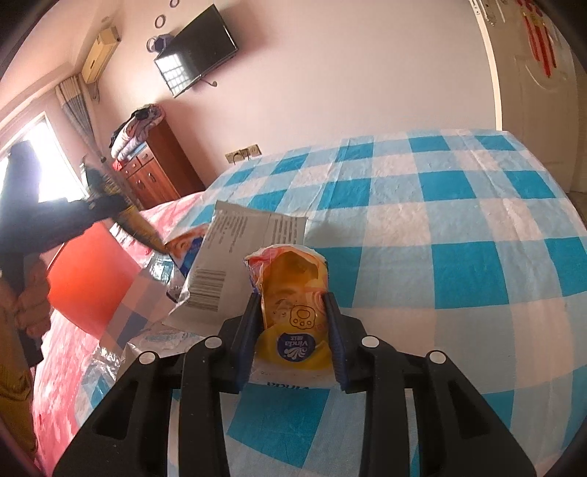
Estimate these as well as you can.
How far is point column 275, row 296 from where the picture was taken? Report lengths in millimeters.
106 mm
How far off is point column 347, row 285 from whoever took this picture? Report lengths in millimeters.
161 mm
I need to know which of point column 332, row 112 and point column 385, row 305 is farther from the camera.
point column 332, row 112
